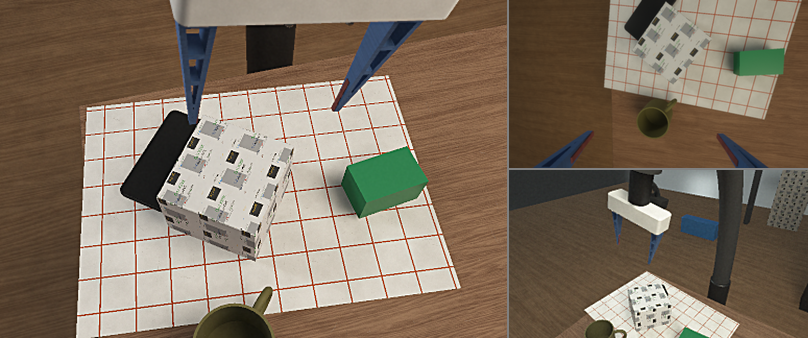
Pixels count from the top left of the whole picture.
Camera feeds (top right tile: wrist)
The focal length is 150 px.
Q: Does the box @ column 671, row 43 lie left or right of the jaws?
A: Right
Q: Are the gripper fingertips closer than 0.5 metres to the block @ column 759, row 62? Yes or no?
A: Yes
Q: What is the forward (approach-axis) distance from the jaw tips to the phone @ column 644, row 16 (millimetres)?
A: 325 millimetres
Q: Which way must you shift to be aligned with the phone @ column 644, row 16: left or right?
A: Left
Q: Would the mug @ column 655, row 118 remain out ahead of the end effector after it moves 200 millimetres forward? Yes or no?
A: Yes
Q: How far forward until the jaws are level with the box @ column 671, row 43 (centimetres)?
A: 22.5 centimetres
